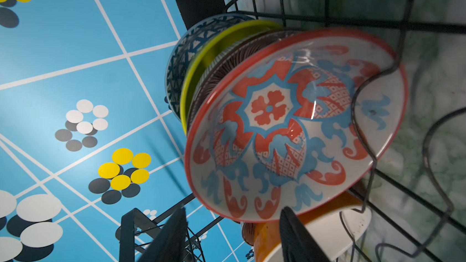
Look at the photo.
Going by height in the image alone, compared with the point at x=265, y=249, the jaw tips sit higher.
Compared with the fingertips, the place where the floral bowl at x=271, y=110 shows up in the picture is higher.
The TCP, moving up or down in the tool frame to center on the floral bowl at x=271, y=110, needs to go 2.6 cm up.
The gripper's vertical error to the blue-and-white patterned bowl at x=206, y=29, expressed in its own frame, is 7.8 cm up.
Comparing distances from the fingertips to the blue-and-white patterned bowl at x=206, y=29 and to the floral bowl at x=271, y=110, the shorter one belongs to the floral bowl.
